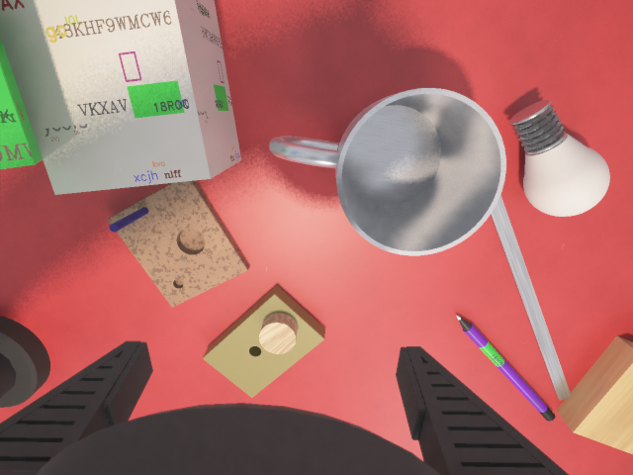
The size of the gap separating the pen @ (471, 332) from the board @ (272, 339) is 11.4cm.
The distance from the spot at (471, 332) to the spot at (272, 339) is 16.9cm.
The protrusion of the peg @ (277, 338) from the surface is 1.5cm.
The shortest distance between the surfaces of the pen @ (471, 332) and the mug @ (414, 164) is 11.0cm.
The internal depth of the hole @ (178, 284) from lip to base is 0.5cm.
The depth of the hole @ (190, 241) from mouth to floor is 0.7cm.
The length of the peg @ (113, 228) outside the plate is 4.4cm.
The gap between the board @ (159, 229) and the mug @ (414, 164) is 8.1cm.
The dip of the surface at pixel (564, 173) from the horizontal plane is 34 deg.
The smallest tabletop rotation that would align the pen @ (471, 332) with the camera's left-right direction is 47 deg.
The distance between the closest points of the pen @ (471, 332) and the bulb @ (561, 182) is 10.7cm.
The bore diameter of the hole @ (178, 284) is 0.9cm.
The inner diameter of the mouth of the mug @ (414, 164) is 8.0cm.
